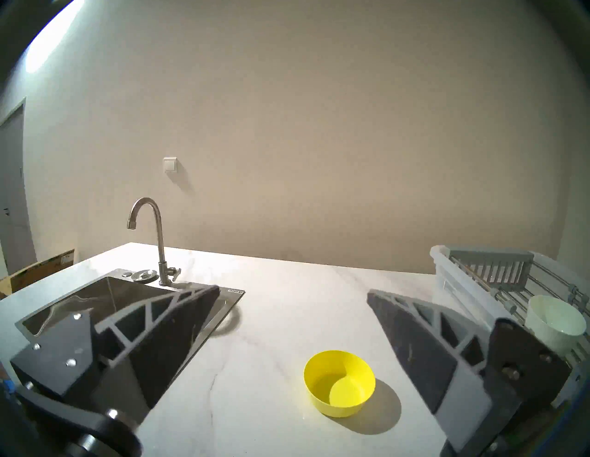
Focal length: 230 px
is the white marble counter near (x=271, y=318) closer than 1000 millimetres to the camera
yes
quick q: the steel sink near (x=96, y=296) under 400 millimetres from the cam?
no
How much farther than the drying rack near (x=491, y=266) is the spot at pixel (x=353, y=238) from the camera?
708 millimetres
